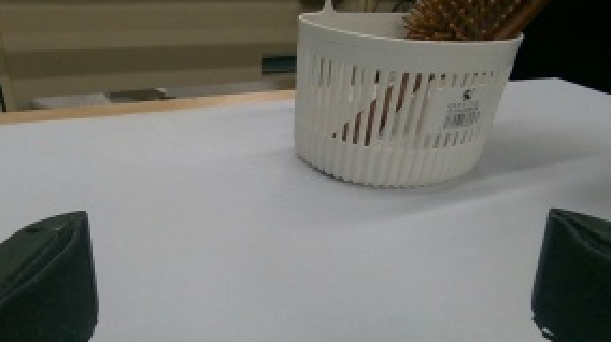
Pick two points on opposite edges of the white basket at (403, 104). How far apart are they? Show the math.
True span ≈ 15.5 cm
Edge pixels: (297, 29), (486, 140)
Apparent span = √((486 − 297)² + (140 − 29)²) = 219 px
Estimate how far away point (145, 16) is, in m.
1.358
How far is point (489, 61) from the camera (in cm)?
28.7
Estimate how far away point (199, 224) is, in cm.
27.8
